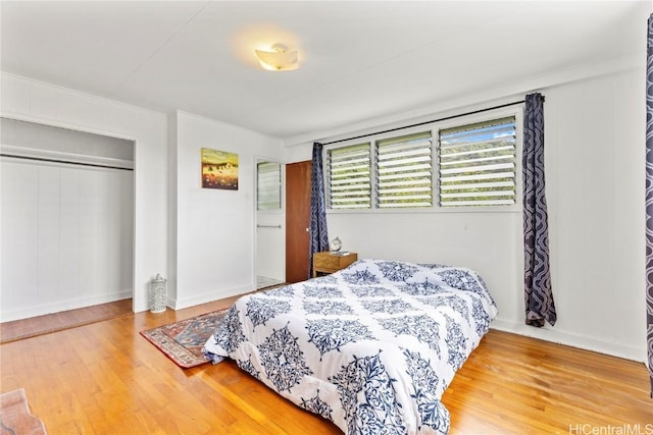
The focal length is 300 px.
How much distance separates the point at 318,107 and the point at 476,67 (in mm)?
1696

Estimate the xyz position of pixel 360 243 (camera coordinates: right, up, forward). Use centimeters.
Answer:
(48, -37, 426)

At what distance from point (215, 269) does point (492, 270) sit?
3425 millimetres

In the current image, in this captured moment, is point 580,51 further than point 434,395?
Yes

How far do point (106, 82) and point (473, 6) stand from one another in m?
3.19

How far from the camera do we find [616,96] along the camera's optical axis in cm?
254

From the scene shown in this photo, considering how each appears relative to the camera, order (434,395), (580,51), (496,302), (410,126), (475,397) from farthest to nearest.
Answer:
(410,126) > (496,302) > (580,51) > (475,397) > (434,395)

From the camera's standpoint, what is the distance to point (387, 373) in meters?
1.51

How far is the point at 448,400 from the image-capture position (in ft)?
6.32

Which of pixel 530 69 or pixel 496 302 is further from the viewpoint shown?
pixel 496 302

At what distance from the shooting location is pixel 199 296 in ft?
13.1

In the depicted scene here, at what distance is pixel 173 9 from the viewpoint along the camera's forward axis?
1.88 metres

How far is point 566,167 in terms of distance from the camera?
2779 millimetres

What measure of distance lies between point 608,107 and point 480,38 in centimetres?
139

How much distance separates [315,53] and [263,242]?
12.5 feet

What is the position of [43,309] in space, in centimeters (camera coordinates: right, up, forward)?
(-329, -107, 354)

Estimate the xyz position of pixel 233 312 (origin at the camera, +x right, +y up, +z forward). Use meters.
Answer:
(-0.75, -0.76, 2.43)

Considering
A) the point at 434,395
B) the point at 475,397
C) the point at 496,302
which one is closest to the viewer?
the point at 434,395

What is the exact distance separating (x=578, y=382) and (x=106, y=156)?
17.4ft

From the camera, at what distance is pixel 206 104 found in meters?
3.52

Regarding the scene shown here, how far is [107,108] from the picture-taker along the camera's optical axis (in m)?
3.38

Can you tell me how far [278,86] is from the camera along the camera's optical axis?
3.01 metres

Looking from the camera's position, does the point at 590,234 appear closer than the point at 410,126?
Yes
